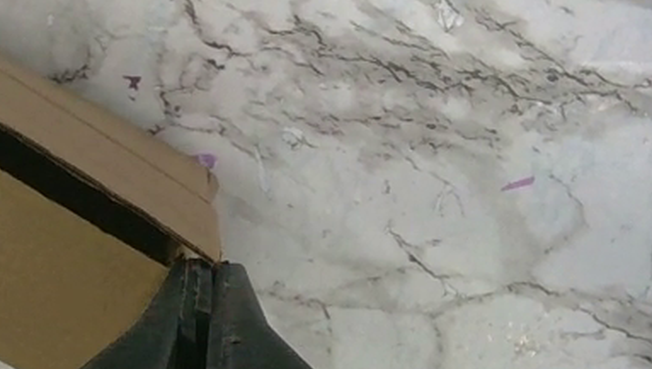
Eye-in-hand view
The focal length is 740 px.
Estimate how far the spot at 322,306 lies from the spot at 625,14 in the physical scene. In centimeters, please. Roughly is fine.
Close to 15cm.
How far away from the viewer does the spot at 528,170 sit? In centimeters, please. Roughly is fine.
Maybe 27cm.
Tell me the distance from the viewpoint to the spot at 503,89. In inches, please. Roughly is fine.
That's 11in.
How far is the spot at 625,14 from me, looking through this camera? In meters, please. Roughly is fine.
Its depth is about 0.27m.
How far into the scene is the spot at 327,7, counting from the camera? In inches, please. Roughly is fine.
Looks like 10in.
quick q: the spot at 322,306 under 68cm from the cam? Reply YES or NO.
YES.
